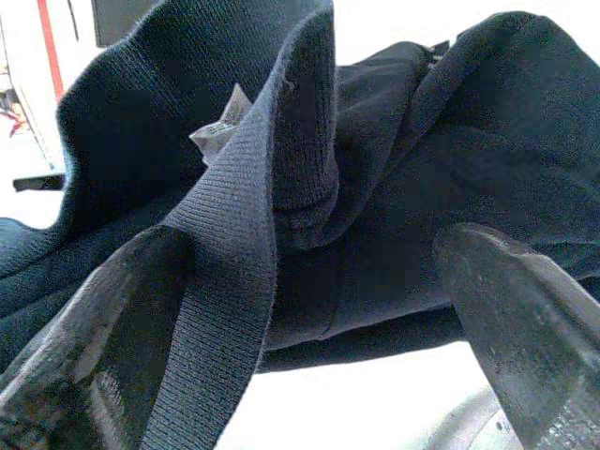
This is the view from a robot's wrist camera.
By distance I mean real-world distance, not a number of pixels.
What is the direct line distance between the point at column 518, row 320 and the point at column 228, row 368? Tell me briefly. It comes to 0.063 metres.
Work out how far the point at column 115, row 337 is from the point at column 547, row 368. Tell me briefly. Looks like 0.070 metres.
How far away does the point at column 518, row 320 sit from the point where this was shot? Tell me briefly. It's 0.067 metres away.
